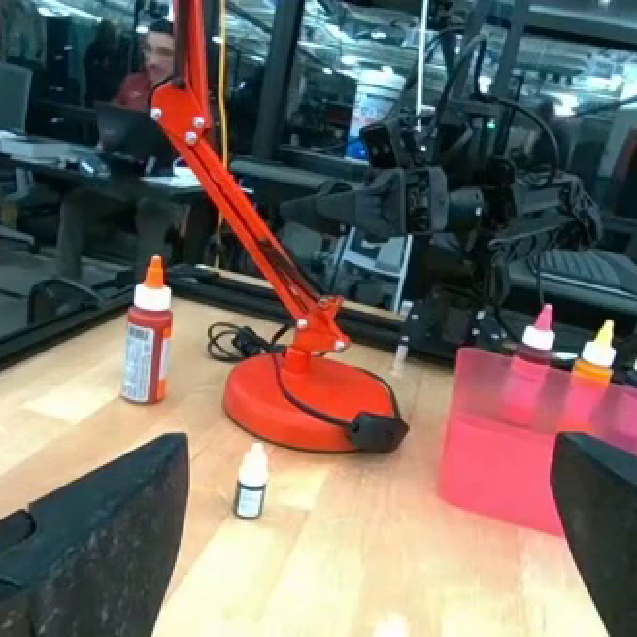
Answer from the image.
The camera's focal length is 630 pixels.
Question: Going 50 cm along the direction the fingers point: short of the small bottle at x=150, y=319 still?
Answer: No

Question: The small bottle at x=150, y=319 on the left side of the tool?
Answer: Yes

